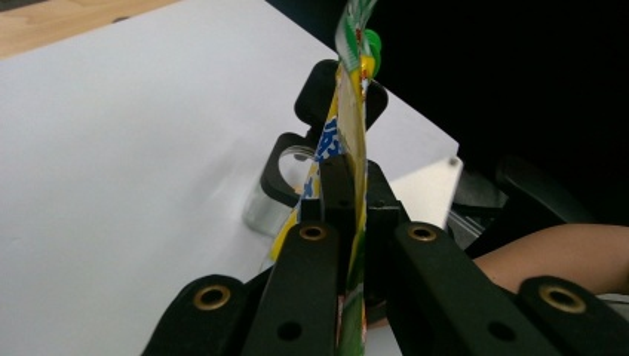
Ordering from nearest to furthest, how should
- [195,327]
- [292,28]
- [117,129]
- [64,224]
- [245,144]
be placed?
[195,327] → [64,224] → [117,129] → [245,144] → [292,28]

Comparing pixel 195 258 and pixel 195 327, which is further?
pixel 195 258

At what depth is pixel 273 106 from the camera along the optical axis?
0.44m

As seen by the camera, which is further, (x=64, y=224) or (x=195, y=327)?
(x=64, y=224)

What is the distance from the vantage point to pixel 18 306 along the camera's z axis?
0.23 metres

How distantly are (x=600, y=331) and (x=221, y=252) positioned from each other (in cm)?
29.1

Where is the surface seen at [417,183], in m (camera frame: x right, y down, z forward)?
(0.157, 0.009, 0.481)

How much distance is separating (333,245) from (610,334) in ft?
0.16

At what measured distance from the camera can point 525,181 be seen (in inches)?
19.08

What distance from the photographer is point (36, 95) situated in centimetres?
31.4

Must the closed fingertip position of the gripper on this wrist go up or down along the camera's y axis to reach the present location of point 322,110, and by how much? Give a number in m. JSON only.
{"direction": "up", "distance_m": 0.069}

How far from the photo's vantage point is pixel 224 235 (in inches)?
12.42

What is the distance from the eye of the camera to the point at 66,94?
0.33 metres

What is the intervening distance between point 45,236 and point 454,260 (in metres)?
0.31

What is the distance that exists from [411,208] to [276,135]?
211 mm

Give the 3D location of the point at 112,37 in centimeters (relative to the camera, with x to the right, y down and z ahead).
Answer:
(-24.8, -17.3, 39.4)

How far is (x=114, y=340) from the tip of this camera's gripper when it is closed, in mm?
231

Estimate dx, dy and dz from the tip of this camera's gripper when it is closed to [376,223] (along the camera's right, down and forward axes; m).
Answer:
(0.005, 0.005, -0.030)

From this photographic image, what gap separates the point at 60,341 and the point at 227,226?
0.493ft

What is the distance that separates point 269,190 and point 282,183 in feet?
0.04

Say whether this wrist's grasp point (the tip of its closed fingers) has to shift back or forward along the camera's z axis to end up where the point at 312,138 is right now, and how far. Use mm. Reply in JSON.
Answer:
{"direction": "forward", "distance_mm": 209}

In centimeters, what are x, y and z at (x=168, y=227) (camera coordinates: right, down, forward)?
(-13.4, 4.7, 29.8)

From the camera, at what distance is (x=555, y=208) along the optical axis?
46.8cm

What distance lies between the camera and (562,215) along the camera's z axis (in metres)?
0.46

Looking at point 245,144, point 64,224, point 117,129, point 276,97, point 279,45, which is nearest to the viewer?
point 64,224

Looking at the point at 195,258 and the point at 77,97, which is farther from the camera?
the point at 77,97

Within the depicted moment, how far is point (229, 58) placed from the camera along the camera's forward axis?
1.512 feet
